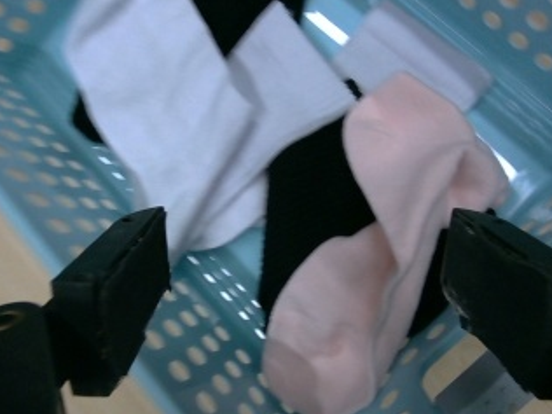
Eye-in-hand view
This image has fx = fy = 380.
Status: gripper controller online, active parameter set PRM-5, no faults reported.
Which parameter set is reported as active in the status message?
The active parameter set is PRM-5.
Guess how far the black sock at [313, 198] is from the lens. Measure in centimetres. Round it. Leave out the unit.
18
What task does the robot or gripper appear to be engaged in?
Picking up or sorting socks
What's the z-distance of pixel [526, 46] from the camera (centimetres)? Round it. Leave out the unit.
17
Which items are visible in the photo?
Socks, a perforated basket and gripper jaws
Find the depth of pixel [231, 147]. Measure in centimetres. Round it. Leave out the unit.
18
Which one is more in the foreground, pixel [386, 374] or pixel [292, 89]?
pixel [386, 374]
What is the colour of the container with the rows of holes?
Light blue
